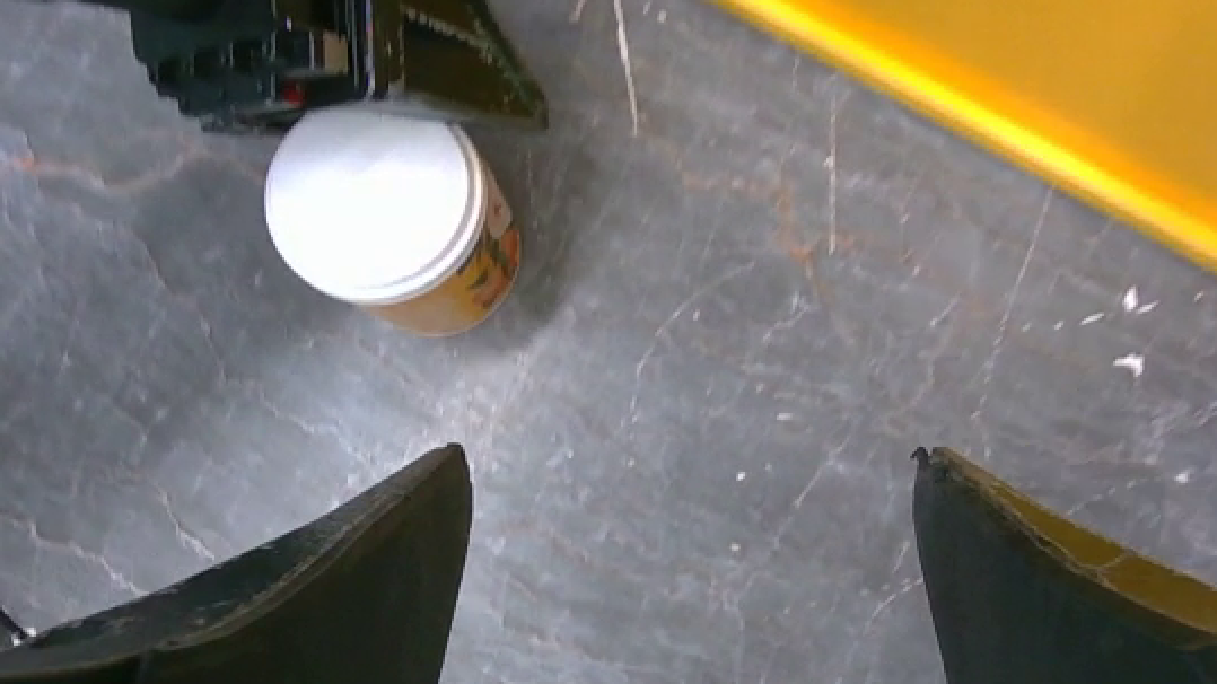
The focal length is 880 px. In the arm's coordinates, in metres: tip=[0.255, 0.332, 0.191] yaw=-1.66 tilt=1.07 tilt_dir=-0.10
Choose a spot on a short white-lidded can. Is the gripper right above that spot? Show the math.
Short white-lidded can: at (387, 206)
Spot straight below the gripper: (688, 510)
Error right in the picture ≈ -0.089 m
Error up in the picture ≈ 0.087 m
Picture right, in the arm's axes = (cos(yaw), sin(yaw)) = (cos(-1.66), sin(-1.66)) = (-0.089, -0.996)
Picture up, in the arm's axes = (-sin(yaw), cos(yaw)) = (0.996, -0.089)
Move = error right × picture right + error up × picture up = -0.089 × (-0.089, -0.996) + 0.087 × (0.996, -0.089) = (0.095, 0.081) m
New position = tip + move = (0.255, 0.332) + (0.095, 0.081) = (0.350, 0.413) m
Distance to move = √(0.095² + 0.081²) = 0.125 m
Lined up (within 0.02 m)? 0.125 ≥ 0.02, so no
